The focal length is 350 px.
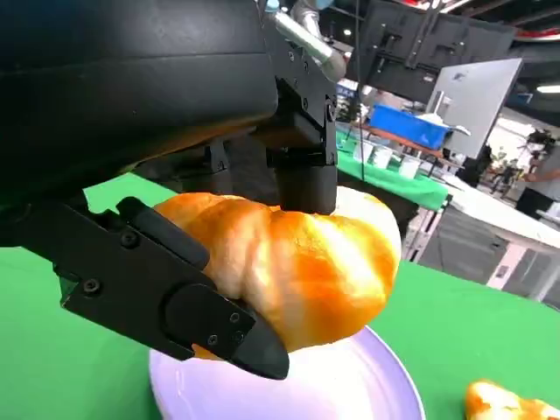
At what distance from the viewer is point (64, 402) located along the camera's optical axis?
0.19 m

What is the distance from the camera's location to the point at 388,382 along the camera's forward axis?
27.6 centimetres

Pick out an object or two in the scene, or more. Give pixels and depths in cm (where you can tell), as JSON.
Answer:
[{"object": "plate", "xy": [350, 388], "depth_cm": 27.0}, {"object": "bread", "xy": [302, 263]}]

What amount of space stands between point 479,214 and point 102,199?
44.02 inches

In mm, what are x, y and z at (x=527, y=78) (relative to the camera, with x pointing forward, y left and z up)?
(5059, -3601, 1987)

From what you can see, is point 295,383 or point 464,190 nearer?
point 295,383

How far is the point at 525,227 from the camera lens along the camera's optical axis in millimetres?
1237

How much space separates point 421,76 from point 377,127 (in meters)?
1.40

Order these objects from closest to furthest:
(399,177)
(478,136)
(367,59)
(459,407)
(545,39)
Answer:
(459,407)
(399,177)
(478,136)
(367,59)
(545,39)

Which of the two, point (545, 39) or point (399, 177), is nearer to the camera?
point (399, 177)

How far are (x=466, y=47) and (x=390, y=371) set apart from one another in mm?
2395

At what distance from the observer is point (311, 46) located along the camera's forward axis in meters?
1.48

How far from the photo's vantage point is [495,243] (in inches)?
154.39

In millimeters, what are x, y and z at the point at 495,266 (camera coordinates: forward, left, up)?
(1218, -752, -197)

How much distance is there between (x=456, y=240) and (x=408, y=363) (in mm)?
3560

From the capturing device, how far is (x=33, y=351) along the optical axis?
213 mm

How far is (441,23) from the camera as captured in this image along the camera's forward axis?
215.6 cm

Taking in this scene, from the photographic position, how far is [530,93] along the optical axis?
502.0cm
